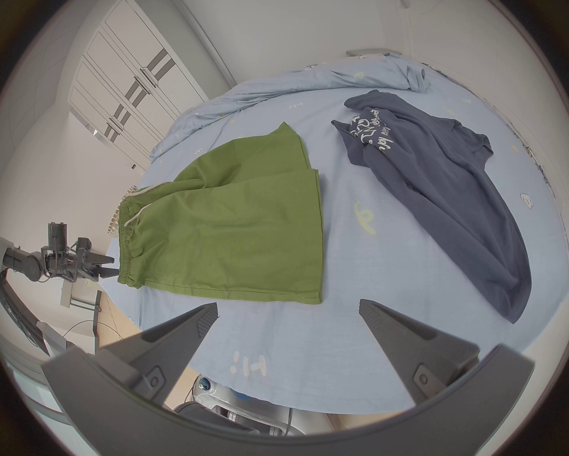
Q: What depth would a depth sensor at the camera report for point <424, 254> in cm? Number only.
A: 13.9
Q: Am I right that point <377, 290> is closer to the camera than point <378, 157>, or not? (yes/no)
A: yes
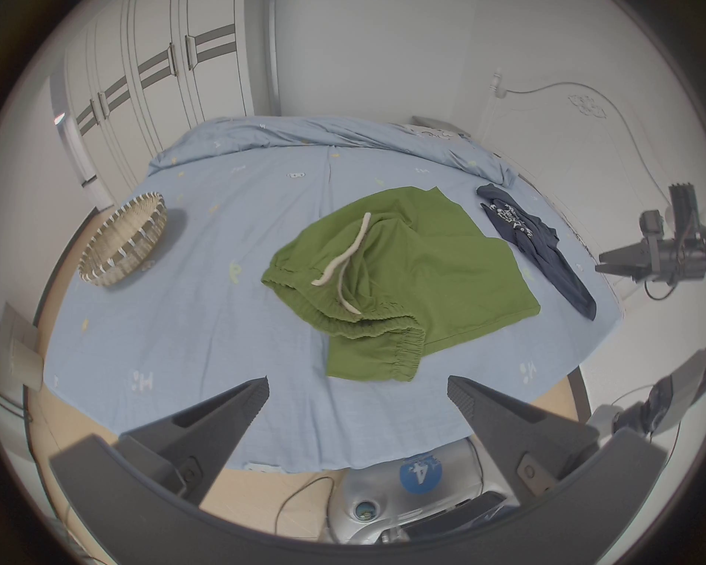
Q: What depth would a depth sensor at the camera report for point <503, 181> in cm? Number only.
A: 60.3
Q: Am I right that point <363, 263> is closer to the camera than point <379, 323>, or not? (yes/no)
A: no
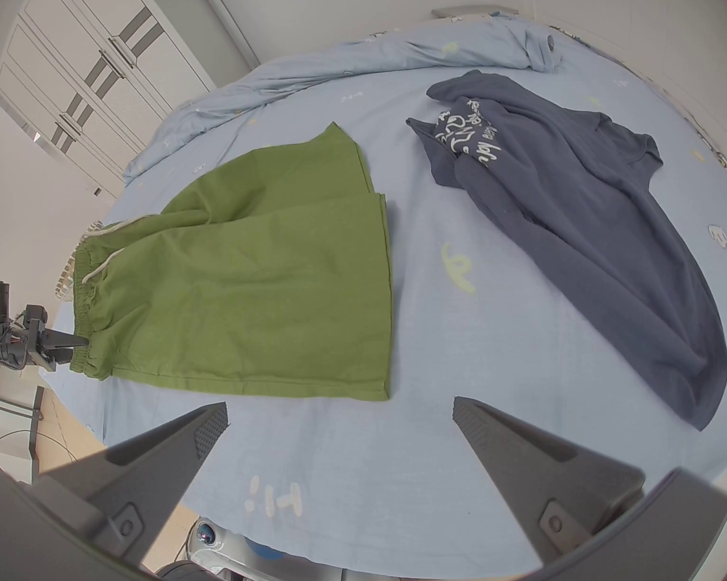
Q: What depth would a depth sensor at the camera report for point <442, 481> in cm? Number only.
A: 13.6
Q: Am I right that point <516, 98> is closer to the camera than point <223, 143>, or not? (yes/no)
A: yes
